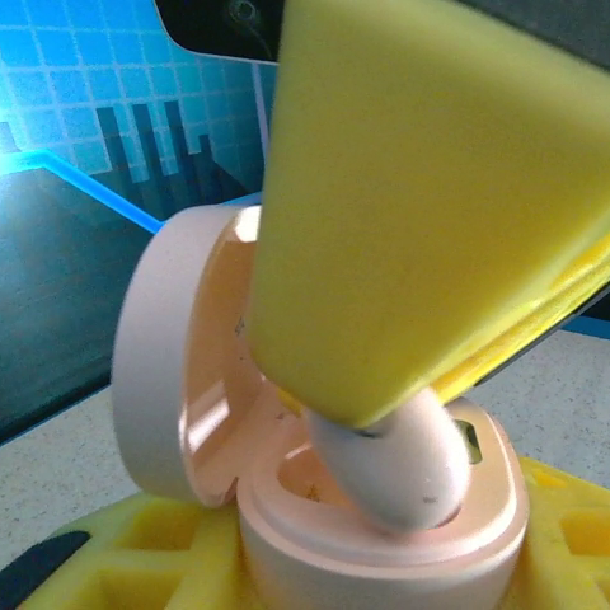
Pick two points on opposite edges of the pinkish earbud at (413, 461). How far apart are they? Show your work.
Actual size ≈ 1.4 cm
Opposite edges: (333, 476), (467, 452)
Apparent size = √((467 - 333)² + (476 - 452)²) = 136 px
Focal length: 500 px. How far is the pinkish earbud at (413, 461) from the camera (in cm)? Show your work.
Depth = focal length × actual size / apparent size = 500 × 1.4 / 136 = 5.1 cm
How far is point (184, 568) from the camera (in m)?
0.05
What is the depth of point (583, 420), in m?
0.47
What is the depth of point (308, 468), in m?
0.07
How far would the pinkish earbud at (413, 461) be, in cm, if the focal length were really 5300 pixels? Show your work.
Depth = focal length × actual size / apparent size = 5300 × 1.4 / 136 = 54.6 cm
